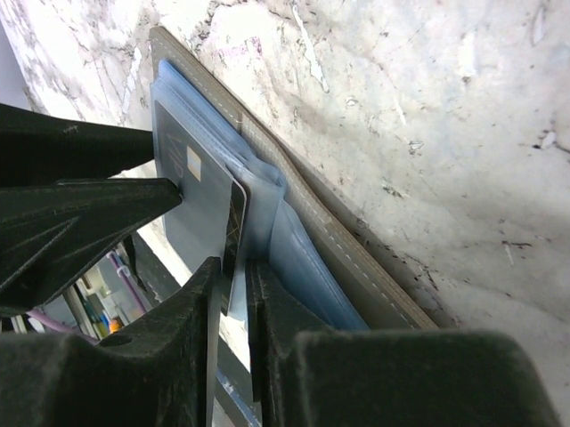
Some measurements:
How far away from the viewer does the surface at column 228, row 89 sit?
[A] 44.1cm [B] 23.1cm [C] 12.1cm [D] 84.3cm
[C]
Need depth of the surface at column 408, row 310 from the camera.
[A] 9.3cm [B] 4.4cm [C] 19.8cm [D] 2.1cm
[A]
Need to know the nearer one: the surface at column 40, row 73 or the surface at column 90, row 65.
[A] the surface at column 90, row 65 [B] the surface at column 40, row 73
[A]
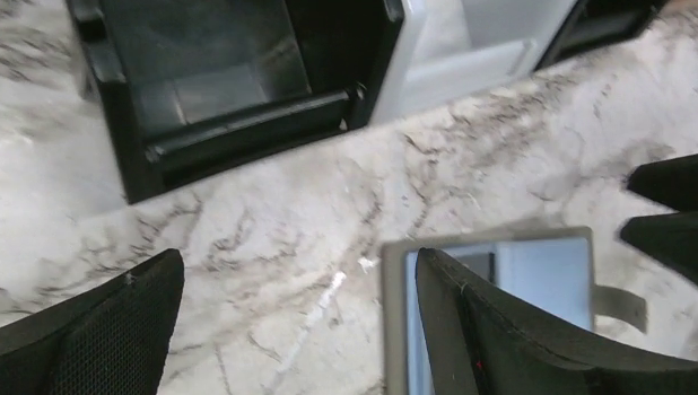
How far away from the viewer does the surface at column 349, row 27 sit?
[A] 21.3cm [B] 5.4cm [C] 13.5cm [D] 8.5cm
[A]
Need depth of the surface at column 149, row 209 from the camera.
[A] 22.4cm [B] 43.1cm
[A]
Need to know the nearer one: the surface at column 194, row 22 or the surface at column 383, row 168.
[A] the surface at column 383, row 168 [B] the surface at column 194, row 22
[B]
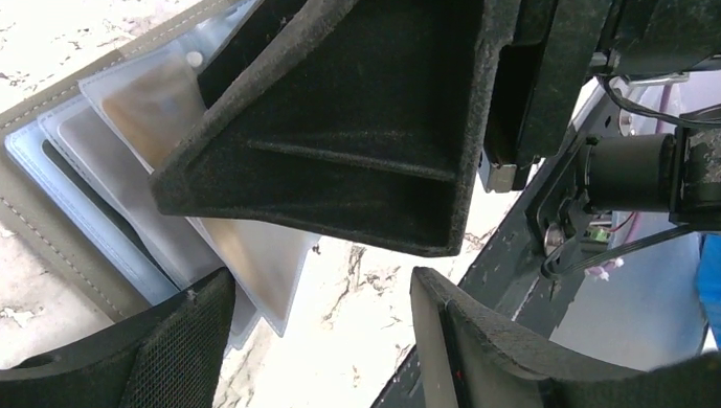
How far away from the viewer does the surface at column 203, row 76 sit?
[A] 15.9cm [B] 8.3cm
[A]
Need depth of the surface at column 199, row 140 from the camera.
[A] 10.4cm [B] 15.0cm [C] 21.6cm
[A]
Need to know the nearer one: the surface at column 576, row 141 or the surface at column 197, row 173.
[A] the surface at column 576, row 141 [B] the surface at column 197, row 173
[B]
